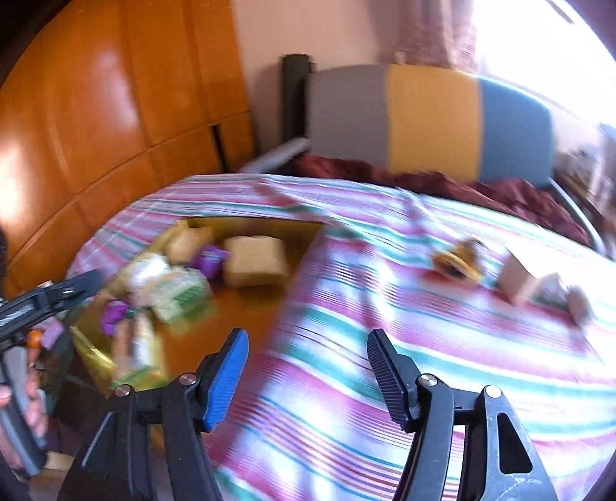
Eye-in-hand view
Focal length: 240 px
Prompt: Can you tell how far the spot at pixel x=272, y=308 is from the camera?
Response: around 25.5 cm

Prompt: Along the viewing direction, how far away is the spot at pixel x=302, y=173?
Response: around 57.9 cm

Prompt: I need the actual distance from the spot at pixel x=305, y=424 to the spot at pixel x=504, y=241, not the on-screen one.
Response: around 39.0 cm

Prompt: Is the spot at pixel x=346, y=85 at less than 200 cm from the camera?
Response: yes

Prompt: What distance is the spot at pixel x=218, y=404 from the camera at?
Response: around 6.9 cm

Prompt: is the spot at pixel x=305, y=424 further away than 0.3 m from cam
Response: no

